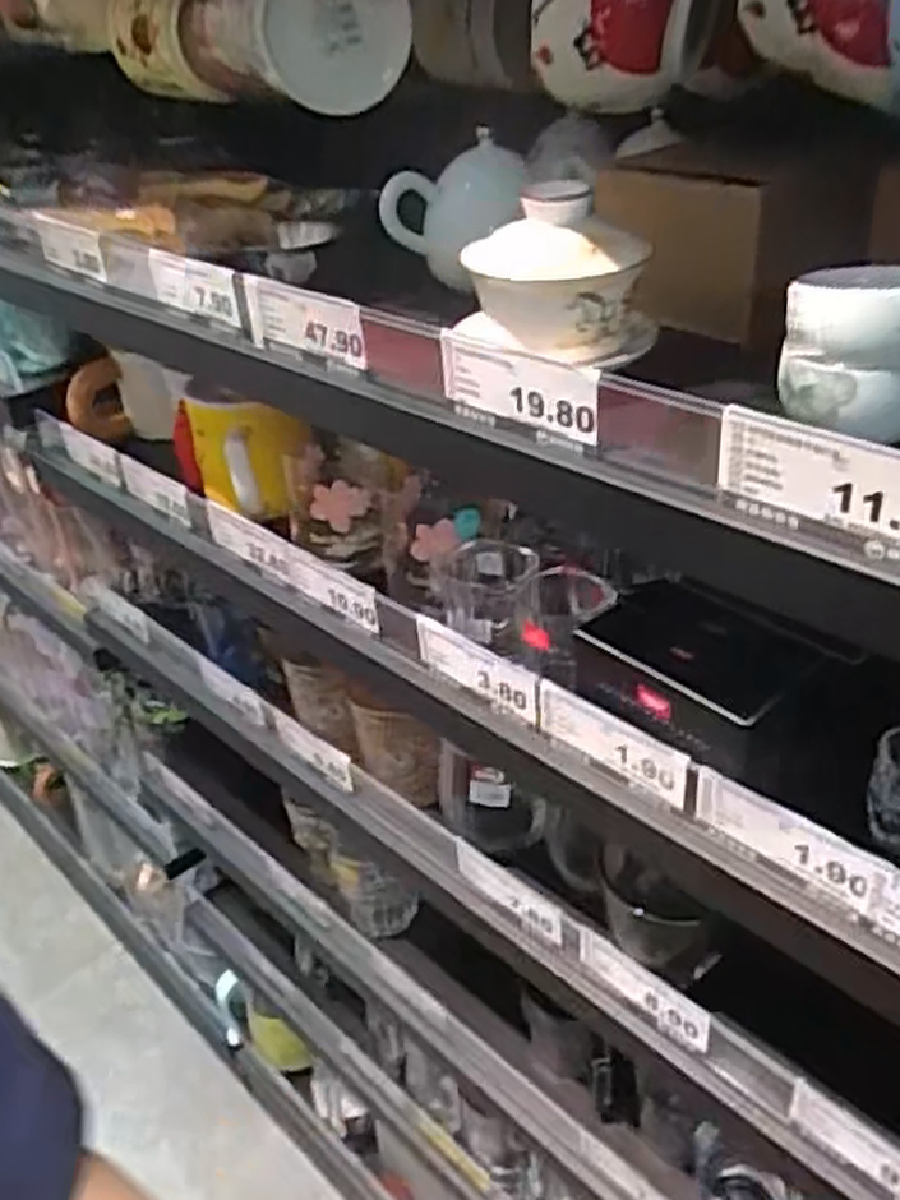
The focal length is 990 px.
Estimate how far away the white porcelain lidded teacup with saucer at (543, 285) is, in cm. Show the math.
Endpoints: (506, 224), (627, 344)
Physical span ~ 7.7 cm
Span in pixels = sqrt((627 - 506)**2 + (344 - 224)**2) = 170 px
Distance = focal length * physical span / span in pixels = 990 * 7.7 / 170 = 44.8 cm
